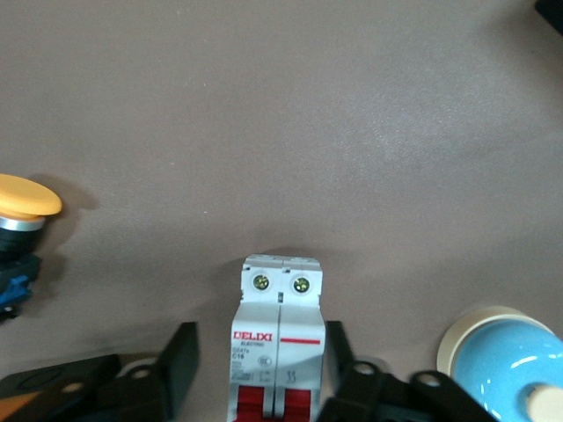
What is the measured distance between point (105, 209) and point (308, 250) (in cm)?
11.8

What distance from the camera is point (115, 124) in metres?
0.190

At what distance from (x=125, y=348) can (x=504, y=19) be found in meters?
0.281

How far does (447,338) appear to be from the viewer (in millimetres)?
189

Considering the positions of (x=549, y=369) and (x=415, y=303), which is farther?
(x=415, y=303)

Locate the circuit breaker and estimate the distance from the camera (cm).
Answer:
(281, 325), 13.0 cm

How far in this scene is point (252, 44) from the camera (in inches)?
7.34

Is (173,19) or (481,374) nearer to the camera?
(481,374)

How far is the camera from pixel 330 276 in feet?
0.631

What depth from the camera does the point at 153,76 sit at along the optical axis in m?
0.188

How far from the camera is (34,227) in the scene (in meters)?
0.175

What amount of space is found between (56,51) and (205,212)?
12.2cm

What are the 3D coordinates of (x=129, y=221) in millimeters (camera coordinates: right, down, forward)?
(-87, 5, 193)

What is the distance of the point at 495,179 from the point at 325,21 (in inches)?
5.07

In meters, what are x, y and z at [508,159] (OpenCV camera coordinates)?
(0.125, -0.029, 0.187)

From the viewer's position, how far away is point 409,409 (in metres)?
0.100

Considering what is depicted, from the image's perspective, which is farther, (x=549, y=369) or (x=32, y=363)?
(x=32, y=363)

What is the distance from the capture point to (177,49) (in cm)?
18.7
